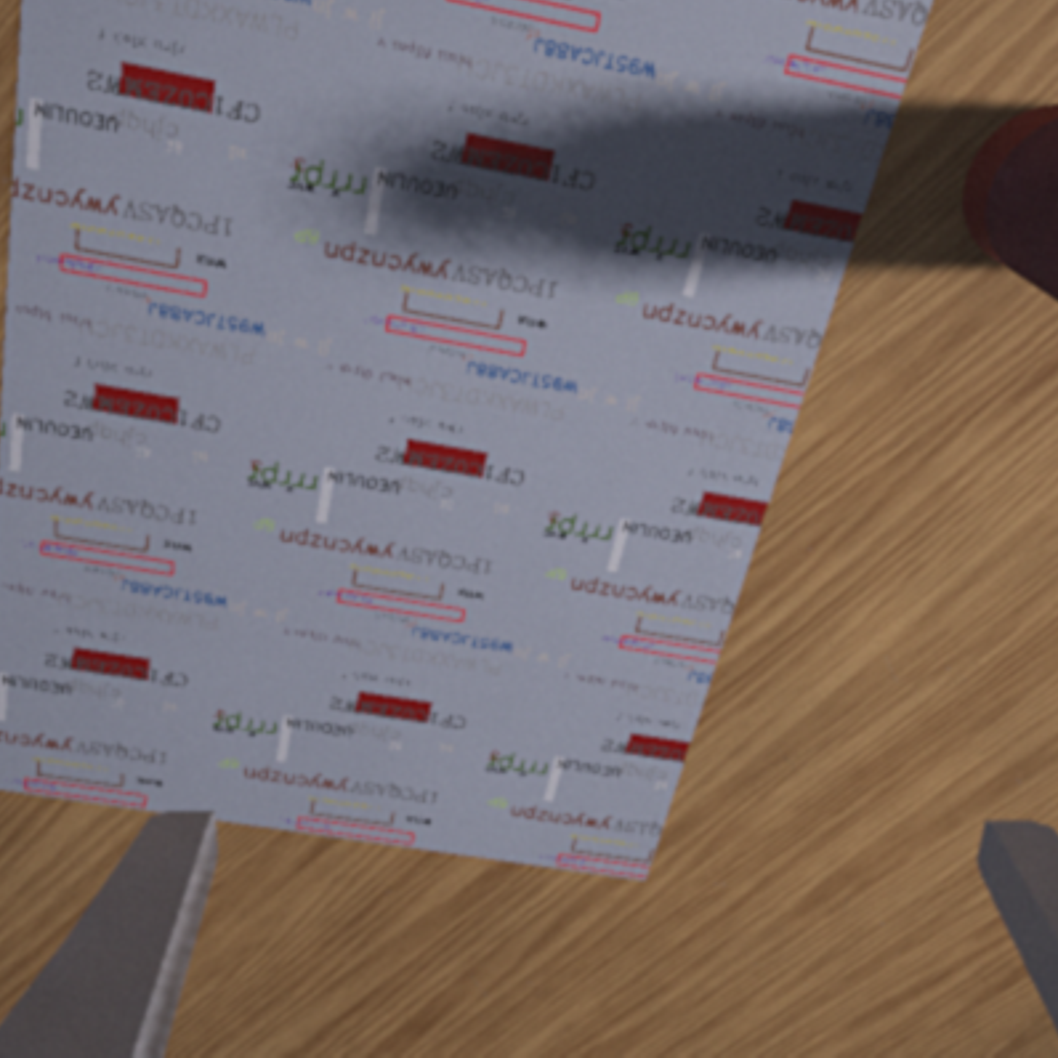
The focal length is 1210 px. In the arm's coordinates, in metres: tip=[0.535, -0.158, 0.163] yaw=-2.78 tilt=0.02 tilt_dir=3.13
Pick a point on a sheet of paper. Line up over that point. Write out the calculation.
Sheet of paper: pixel (413, 296)
Where the gripper would land: (507, 197)
Error right in the picture ~ -0.024 m
Error up in the picture ~ -0.026 m
Picture right, in the arm's axes = (cos(yaw), sin(yaw)) = (cos(-2.78), sin(-2.78)) = (-0.935, -0.354)
Picture up, in the arm's axes = (-sin(yaw), cos(yaw)) = (0.354, -0.935)
Move = error right * picture right + error up * picture up = -0.024 * (-0.935, -0.354) + (-0.026) * (0.354, -0.935) = (0.013, 0.033) m
New position = tip + move = (0.535, -0.158) + (0.013, 0.033) = (0.548, -0.125) m
Length of the move = sqrt(0.013**2 + 0.033**2) = 0.035 m
Lined up already (within 0.02 m)? 0.035 >= 0.02, so no
